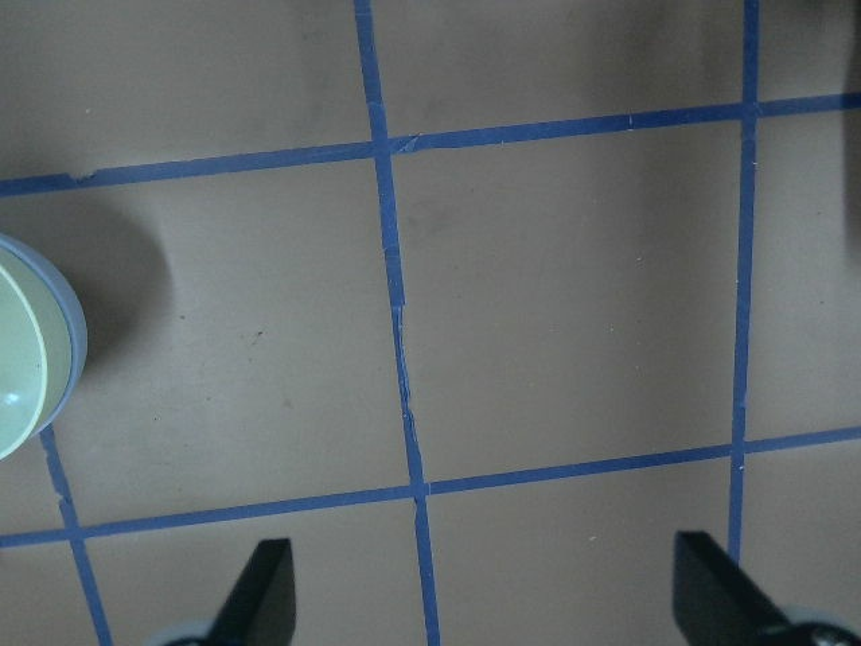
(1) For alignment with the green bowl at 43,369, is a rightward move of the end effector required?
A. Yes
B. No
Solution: B. No
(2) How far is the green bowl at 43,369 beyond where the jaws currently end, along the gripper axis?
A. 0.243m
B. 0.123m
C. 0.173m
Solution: C. 0.173m
